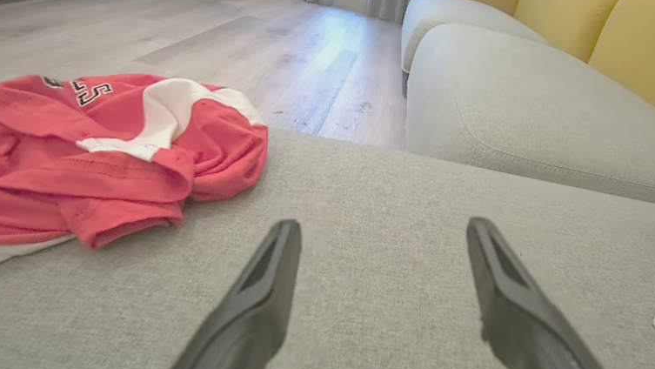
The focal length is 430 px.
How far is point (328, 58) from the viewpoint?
2.098m

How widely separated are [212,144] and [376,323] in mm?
155

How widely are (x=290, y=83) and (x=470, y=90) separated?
1.033 m

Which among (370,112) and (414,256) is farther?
(370,112)

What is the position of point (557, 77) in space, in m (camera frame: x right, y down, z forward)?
(0.509, -0.238, 0.894)

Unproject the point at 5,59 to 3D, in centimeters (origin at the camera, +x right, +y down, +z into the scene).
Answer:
(-99.6, -38.8, 143.0)

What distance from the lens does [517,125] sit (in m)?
0.610

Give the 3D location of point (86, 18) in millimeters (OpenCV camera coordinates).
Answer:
(-1025, -710, 1955)

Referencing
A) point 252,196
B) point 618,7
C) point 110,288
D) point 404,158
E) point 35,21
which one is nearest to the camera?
point 110,288

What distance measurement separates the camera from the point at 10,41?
1580mm

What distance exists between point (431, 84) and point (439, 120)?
0.241m

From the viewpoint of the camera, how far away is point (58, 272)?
21.8 centimetres

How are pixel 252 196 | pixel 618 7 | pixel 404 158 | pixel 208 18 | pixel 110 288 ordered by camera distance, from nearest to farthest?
pixel 110 288 → pixel 252 196 → pixel 404 158 → pixel 618 7 → pixel 208 18

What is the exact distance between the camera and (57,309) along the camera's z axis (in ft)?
0.654

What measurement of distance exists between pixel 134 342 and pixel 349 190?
0.571ft

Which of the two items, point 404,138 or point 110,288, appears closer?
point 110,288

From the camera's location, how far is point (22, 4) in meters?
1.992

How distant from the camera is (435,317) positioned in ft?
0.699

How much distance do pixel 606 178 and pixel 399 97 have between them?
129.6 centimetres

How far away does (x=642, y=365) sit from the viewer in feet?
0.646

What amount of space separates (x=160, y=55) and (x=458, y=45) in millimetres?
1159

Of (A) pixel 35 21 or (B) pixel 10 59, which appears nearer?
(B) pixel 10 59

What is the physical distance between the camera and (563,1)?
175.2cm
